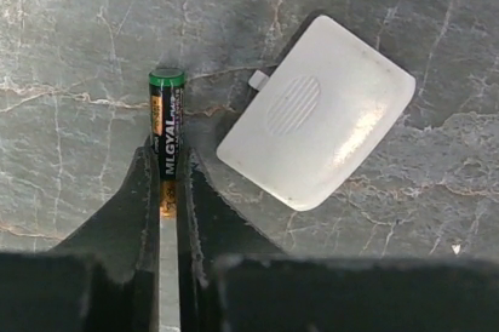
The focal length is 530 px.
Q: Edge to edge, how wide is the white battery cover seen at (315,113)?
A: 4.8 cm.
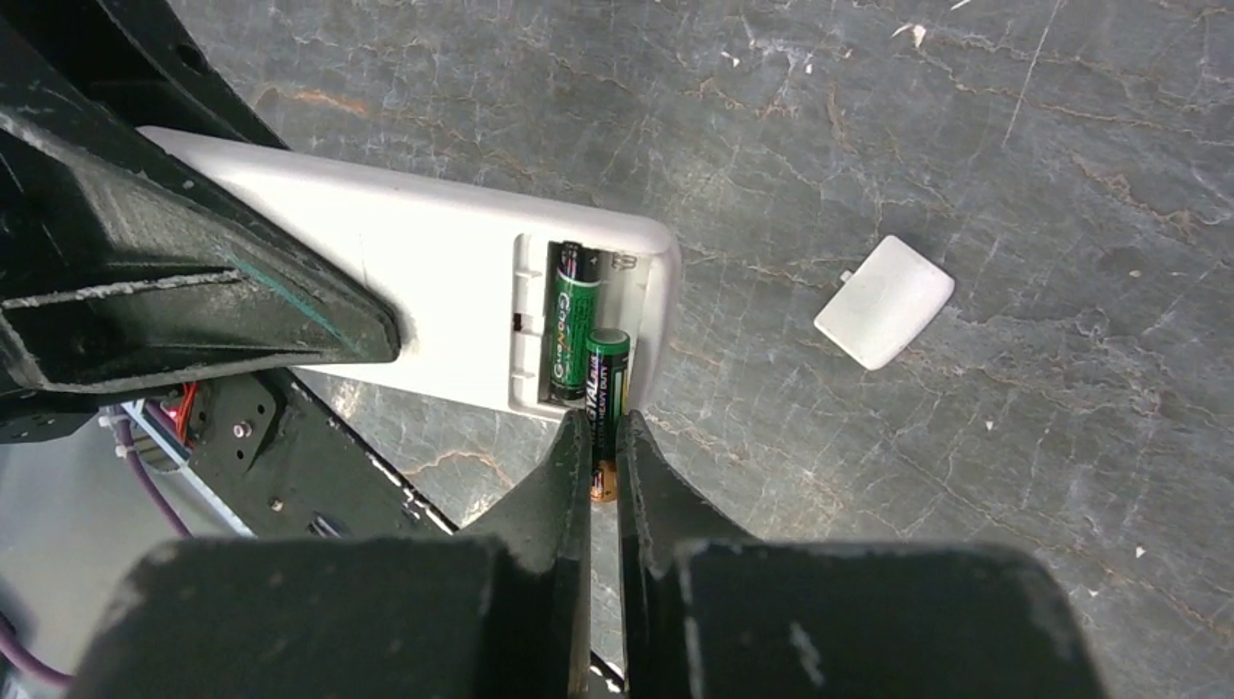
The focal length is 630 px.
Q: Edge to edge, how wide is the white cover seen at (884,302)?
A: 4.9 cm.
